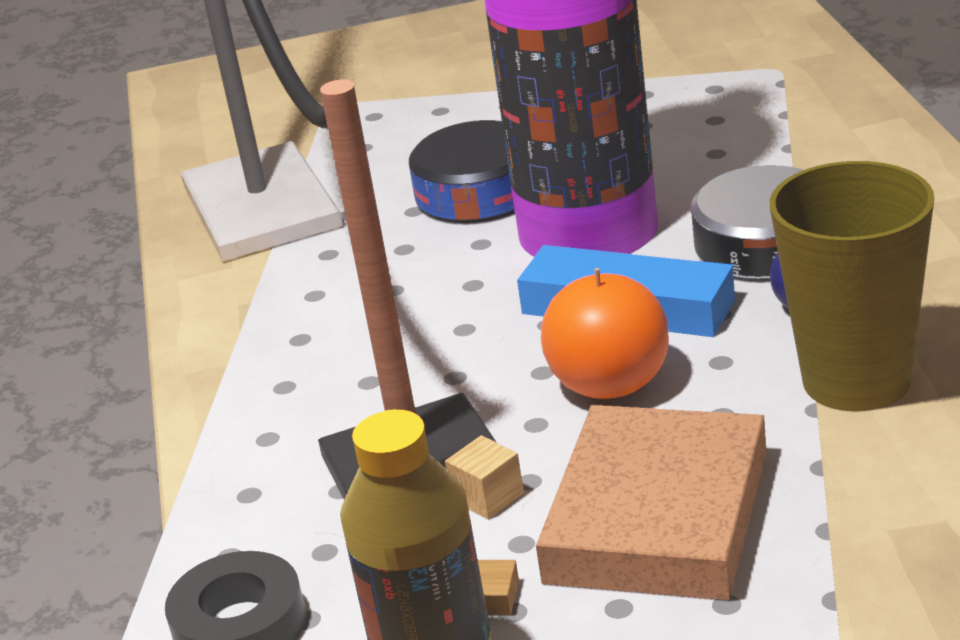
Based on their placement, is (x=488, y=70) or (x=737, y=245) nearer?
(x=737, y=245)

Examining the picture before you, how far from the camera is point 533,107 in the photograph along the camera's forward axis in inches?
41.26

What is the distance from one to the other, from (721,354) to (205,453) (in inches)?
11.34

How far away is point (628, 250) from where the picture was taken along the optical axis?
1.099 metres

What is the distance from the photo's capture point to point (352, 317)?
1083 millimetres

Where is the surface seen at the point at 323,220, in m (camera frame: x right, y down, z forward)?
(-0.101, -0.064, 1.171)

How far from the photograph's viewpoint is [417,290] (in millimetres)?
1099

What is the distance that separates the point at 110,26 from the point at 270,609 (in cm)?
252.9

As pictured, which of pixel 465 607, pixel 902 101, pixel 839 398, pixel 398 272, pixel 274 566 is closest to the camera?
pixel 465 607

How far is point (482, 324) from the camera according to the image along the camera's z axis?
1056 mm

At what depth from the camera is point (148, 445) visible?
2.080 m

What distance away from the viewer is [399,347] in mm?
909

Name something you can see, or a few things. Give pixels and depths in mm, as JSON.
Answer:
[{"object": "cup", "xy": [854, 277], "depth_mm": 881}]

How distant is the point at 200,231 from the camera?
1.203 metres

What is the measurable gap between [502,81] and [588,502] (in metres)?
0.303

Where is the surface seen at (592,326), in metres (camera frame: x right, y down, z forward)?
(0.058, 0.003, 0.937)

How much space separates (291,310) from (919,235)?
15.62 inches

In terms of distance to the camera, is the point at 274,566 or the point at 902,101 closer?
the point at 274,566
